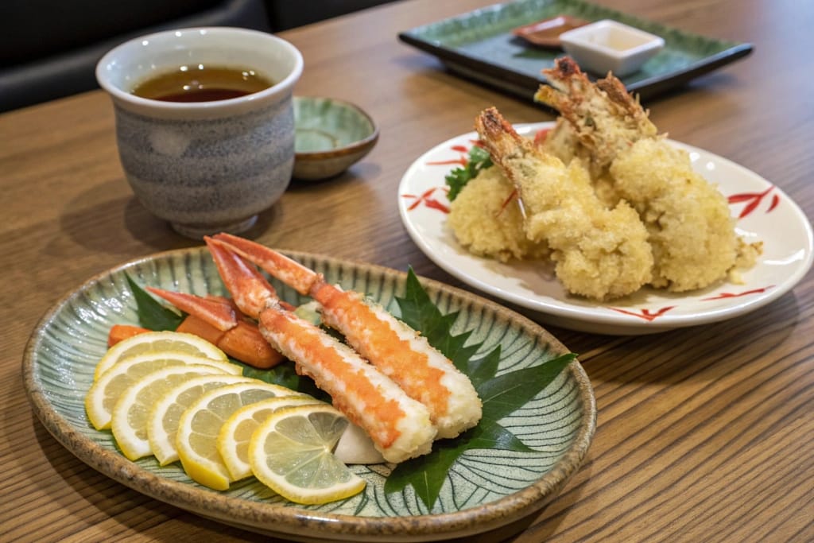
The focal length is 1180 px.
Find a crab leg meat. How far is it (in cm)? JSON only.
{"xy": [378, 341], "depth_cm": 42.6}
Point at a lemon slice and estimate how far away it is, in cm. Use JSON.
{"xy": [130, 374], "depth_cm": 42.2}
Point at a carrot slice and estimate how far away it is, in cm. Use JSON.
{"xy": [249, 347], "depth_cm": 44.4}
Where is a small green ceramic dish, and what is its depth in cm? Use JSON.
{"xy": [330, 137], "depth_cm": 60.7}
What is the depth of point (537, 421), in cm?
41.3
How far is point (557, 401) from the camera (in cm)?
41.6
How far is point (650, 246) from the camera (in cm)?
47.9
